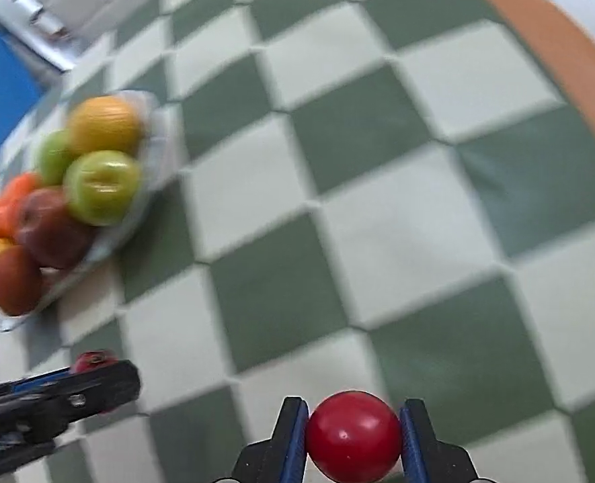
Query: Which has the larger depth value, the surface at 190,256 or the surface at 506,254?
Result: The surface at 190,256.
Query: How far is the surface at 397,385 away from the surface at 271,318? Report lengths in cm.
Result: ~7.6 centimetres.
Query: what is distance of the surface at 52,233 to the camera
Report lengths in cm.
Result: ~26.0 centimetres.
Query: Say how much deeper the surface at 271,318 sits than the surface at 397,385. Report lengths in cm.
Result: ~3.9 centimetres.
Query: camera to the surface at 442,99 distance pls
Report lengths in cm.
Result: ~21.5 centimetres.
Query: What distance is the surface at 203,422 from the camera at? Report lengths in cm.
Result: ~22.2 centimetres.
